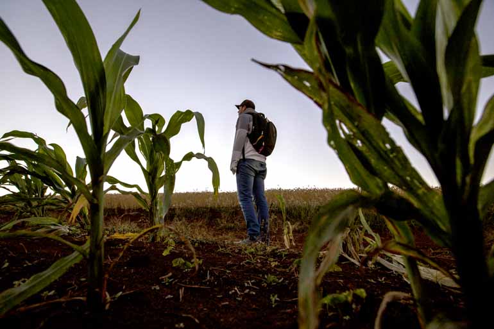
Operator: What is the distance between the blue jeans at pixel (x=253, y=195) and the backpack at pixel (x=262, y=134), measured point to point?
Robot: 80cm
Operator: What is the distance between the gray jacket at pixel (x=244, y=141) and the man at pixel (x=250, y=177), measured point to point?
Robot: 45cm
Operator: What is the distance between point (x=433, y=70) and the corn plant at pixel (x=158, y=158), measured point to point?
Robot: 200cm
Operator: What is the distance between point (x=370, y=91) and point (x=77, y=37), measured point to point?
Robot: 120cm
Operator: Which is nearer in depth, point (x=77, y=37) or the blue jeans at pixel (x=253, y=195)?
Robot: point (x=77, y=37)
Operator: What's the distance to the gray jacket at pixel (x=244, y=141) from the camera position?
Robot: 396cm
